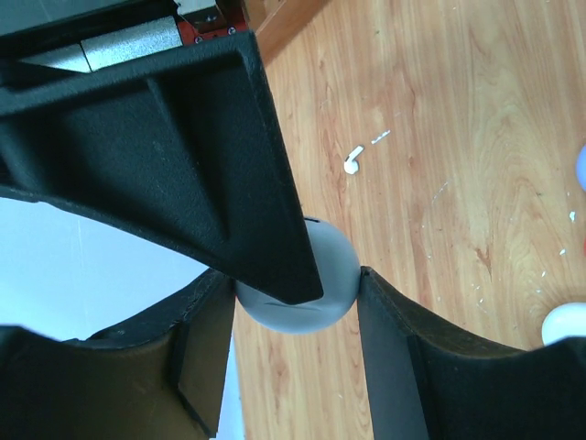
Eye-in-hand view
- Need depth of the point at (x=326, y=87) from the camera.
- The point at (x=326, y=87) sits about 43.6 centimeters away.
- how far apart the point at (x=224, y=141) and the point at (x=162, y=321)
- Around 4.5 centimeters.
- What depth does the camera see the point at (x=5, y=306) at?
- Its depth is about 52.0 centimeters.
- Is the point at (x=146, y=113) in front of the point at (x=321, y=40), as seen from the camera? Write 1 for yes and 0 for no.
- 1
